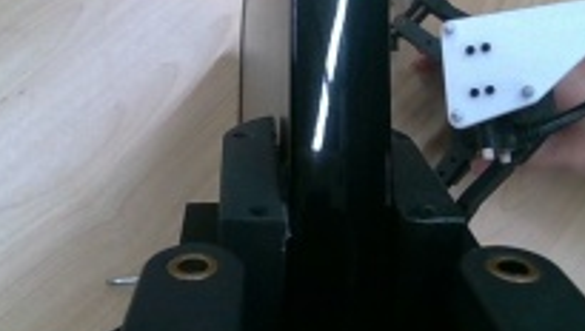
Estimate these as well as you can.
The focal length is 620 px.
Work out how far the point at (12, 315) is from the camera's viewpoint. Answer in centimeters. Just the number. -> 32
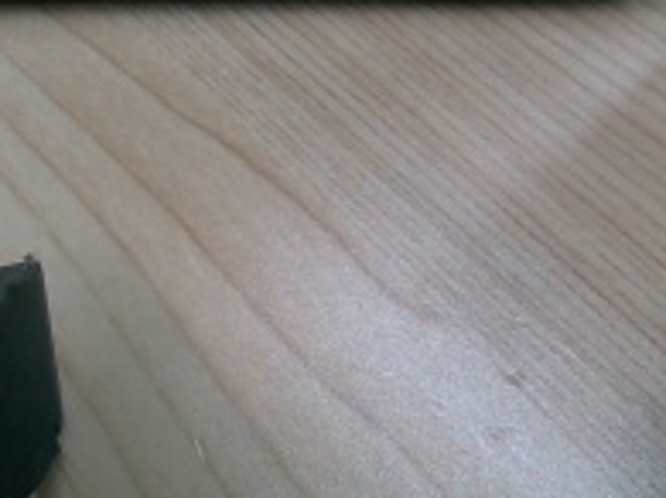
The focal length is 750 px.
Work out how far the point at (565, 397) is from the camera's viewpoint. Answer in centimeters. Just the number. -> 10
